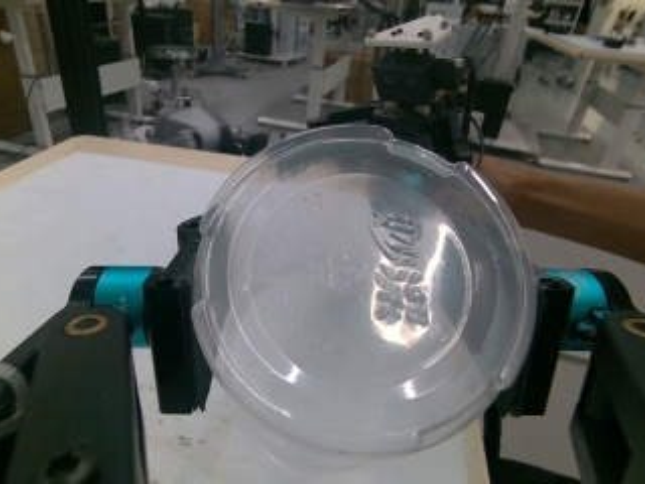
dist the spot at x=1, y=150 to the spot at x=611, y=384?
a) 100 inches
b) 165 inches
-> a) 100 inches
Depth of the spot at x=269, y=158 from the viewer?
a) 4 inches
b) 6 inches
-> a) 4 inches
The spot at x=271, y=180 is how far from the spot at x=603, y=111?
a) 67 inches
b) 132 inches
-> b) 132 inches
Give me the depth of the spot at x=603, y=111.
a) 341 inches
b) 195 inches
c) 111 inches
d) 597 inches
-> c) 111 inches
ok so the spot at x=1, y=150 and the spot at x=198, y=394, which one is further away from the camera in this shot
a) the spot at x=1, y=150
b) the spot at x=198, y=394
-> a) the spot at x=1, y=150
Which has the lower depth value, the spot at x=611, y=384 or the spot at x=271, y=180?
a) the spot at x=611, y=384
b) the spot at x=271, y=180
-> a) the spot at x=611, y=384
